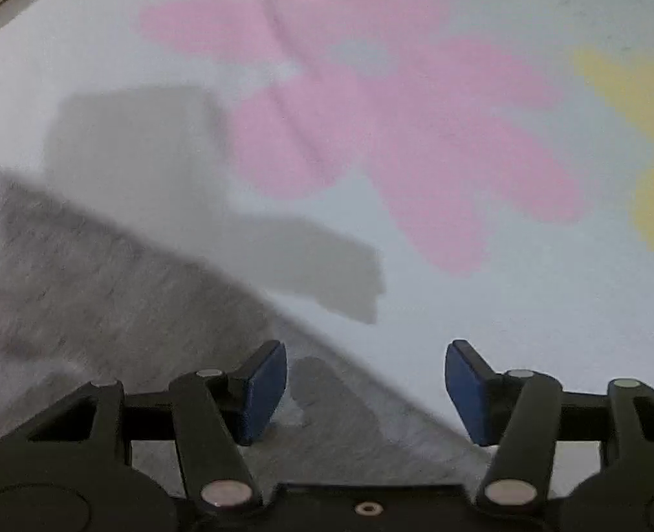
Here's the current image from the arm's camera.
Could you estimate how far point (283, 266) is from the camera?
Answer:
Estimated at 0.221 m.
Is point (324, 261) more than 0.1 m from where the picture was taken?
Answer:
yes
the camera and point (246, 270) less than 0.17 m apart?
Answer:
no
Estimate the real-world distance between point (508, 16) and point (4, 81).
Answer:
My estimate is 0.368 m.
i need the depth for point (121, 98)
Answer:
Its depth is about 0.247 m.
